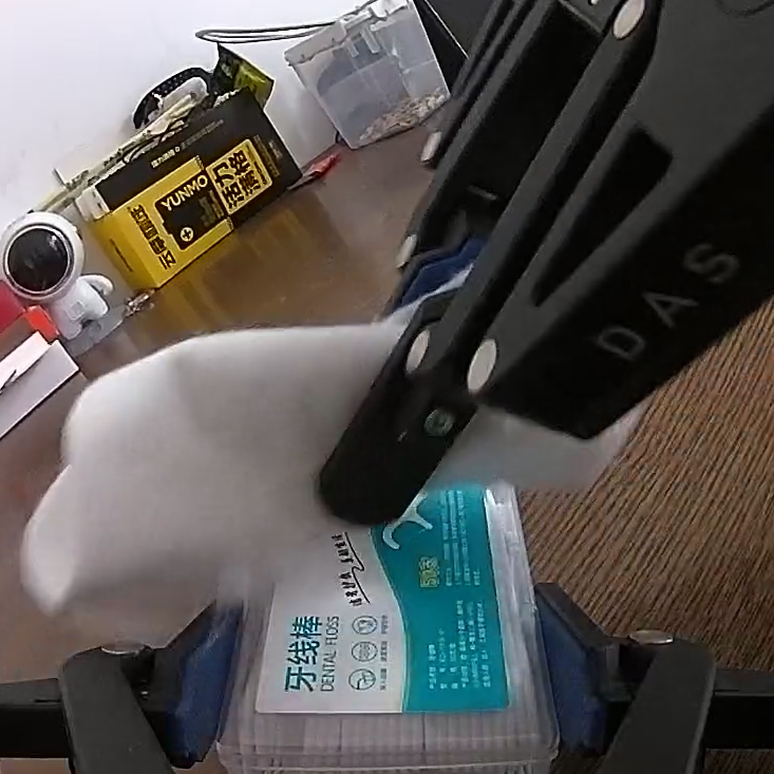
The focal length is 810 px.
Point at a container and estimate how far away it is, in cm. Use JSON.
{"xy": [371, 696], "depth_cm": 11.8}
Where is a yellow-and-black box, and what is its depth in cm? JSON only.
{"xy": [219, 167], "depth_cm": 77.8}
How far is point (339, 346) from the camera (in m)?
0.122
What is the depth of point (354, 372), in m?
0.122
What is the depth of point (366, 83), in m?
0.788
